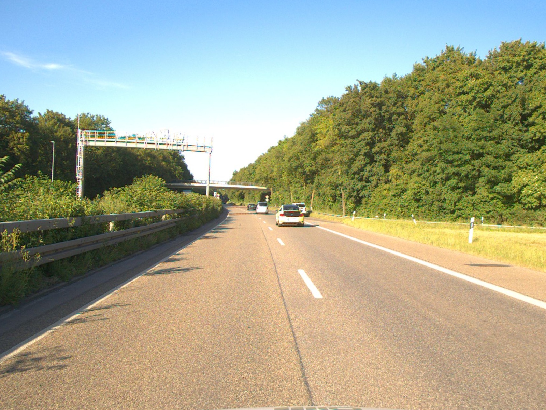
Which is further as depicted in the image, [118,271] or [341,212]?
[341,212]

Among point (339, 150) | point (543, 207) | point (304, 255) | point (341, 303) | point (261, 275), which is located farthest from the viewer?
point (339, 150)

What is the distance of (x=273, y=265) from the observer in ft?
46.1

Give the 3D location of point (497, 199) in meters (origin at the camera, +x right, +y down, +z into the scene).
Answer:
(17.92, -0.45, 43.42)

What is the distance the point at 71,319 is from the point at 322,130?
62.6m

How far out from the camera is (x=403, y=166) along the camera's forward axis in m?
60.3

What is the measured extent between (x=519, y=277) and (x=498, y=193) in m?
33.4

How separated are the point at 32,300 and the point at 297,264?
703 centimetres

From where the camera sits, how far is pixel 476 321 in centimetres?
742

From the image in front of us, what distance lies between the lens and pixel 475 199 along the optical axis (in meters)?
45.2

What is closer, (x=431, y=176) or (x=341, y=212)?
(x=431, y=176)

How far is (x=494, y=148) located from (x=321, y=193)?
1338 inches

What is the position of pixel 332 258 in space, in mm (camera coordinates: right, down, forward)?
(1729, 1480, 16024)

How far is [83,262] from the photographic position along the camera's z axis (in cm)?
1169

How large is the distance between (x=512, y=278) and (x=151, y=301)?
7827mm

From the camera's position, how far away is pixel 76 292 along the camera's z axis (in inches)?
373

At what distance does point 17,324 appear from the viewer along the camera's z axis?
706 centimetres

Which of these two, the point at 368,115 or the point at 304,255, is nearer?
the point at 304,255

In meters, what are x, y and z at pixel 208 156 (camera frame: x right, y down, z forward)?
(-8.15, -5.82, 70.18)

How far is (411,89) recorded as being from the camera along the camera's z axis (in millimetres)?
60056

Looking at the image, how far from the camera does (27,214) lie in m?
10.9

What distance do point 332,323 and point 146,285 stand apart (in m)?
4.47

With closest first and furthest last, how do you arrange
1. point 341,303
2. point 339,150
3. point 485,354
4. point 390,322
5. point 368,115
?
point 485,354
point 390,322
point 341,303
point 339,150
point 368,115
